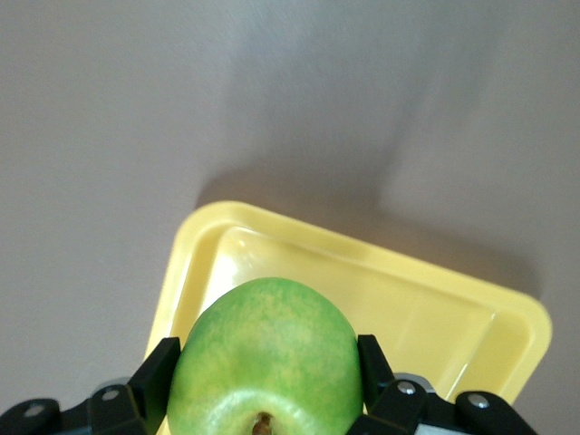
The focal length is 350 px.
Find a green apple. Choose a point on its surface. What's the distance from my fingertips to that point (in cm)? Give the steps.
Where the fingertips would meet: at (269, 346), depth ≈ 16.4 cm
Green apple: at (268, 364), depth ≈ 11.8 cm
Forward = object depth - fingertip depth = 11.8 - 16.4 = -4.6 cm
Right of the fingertips ≈ 0.3 cm
Down from the fingertips ≈ -1.0 cm
Total distance = √(forward² + right² + down²) = √((-4.6)² + 0.3² + (-1.0)²) = 4.7 cm
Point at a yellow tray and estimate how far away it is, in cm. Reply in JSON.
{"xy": [466, 333], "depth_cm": 26.5}
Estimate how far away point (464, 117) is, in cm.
22.2
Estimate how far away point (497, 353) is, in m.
0.258
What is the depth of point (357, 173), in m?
0.232
